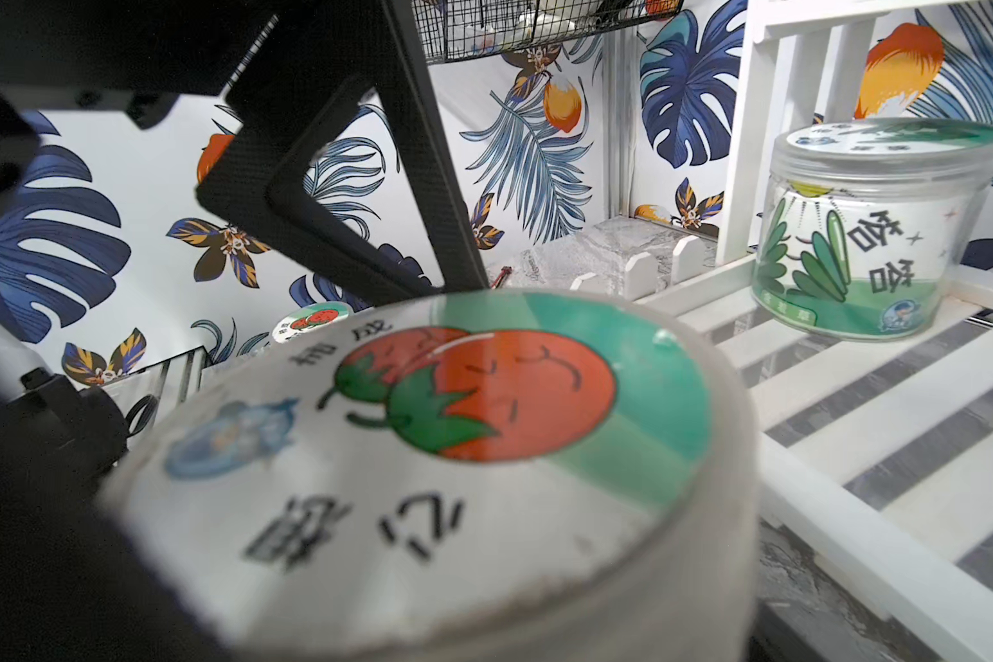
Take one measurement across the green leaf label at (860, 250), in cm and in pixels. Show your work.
Real size ≈ 6.5 cm
Edges: (855, 336), (864, 201)
Size in the image = √((864 − 855)² + (336 − 201)²) = 135 px
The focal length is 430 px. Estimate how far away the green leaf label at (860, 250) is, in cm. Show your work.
Depth = focal length × real size ÷ size in the image = 430 × 6.5 ÷ 135 = 20.7 cm
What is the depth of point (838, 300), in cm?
21.8
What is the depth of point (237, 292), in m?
0.587
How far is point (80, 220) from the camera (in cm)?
48.5
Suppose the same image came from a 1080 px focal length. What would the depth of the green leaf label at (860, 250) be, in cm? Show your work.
Depth = focal length × real size ÷ size in the image = 1080 × 6.5 ÷ 135 = 52.0 cm
